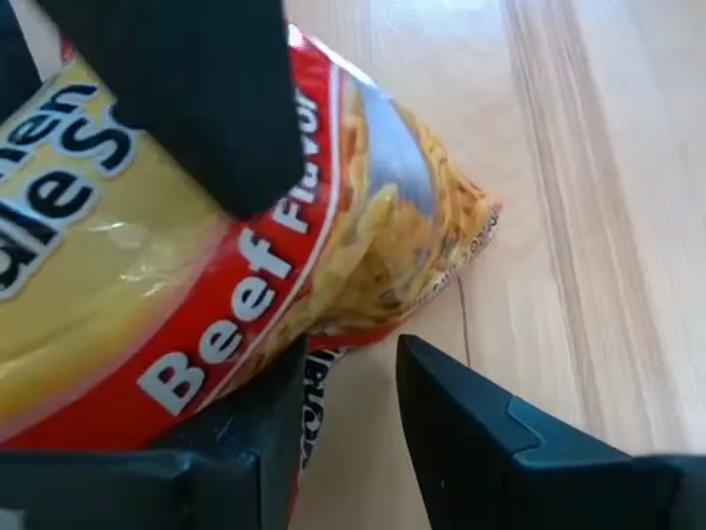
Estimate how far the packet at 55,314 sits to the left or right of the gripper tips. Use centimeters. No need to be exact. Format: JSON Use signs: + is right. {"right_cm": -4}
